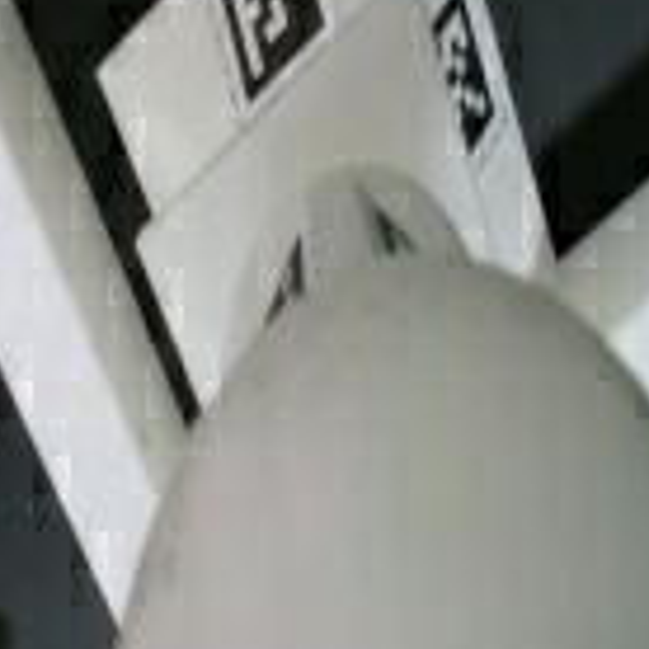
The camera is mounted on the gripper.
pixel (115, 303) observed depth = 17.9 cm.
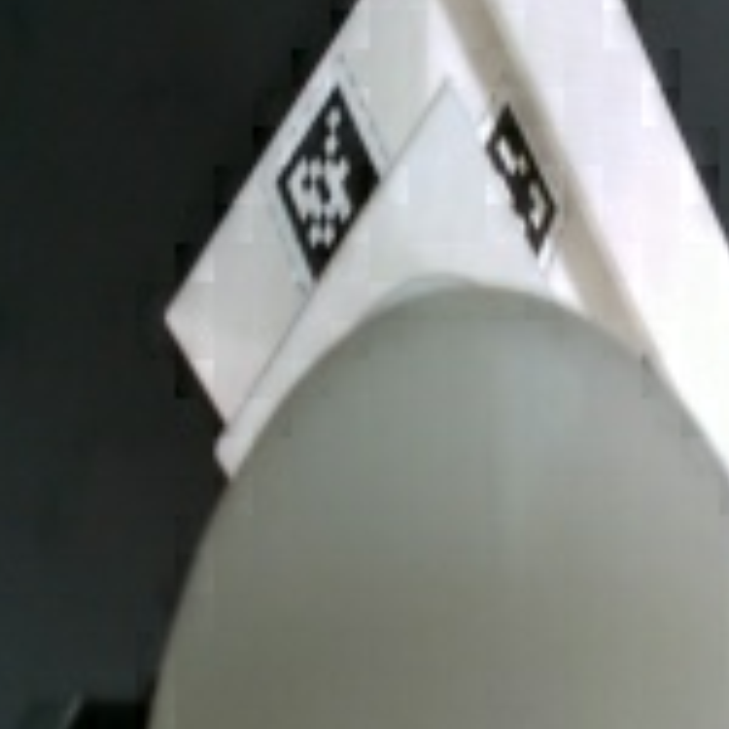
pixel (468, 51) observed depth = 17.6 cm.
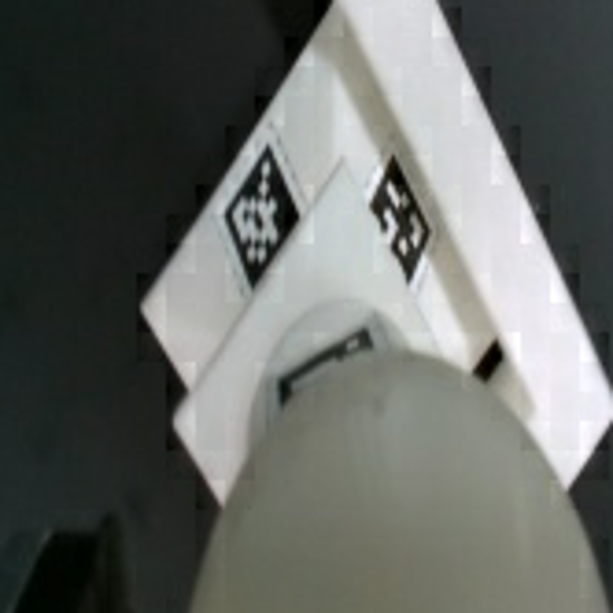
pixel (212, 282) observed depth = 19.4 cm.
